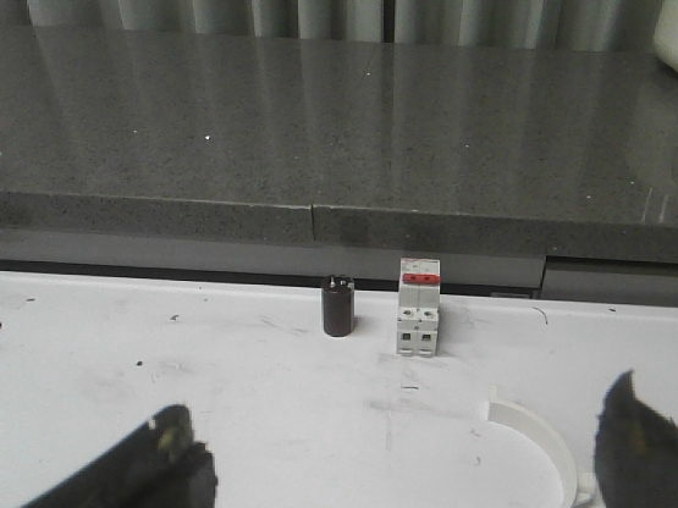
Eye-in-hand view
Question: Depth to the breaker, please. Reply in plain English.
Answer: Looks like 51.2 centimetres.

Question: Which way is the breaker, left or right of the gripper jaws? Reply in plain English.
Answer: Right, as far as I can tell.

